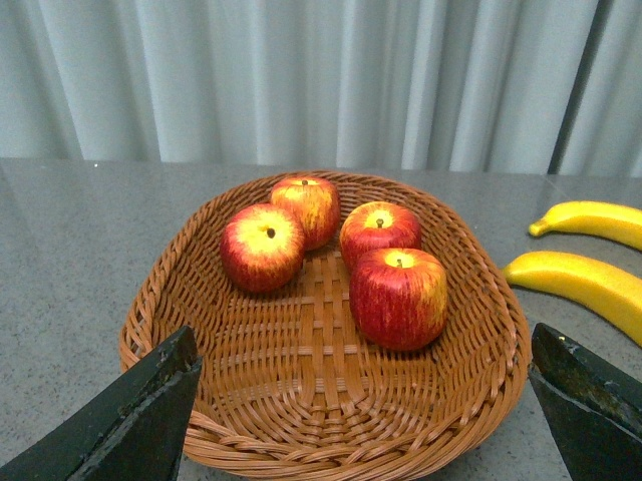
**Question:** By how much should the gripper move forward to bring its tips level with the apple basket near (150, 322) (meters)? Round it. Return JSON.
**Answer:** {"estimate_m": 0.10}

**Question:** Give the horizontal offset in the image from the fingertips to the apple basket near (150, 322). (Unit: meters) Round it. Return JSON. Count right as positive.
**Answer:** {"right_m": -0.11}

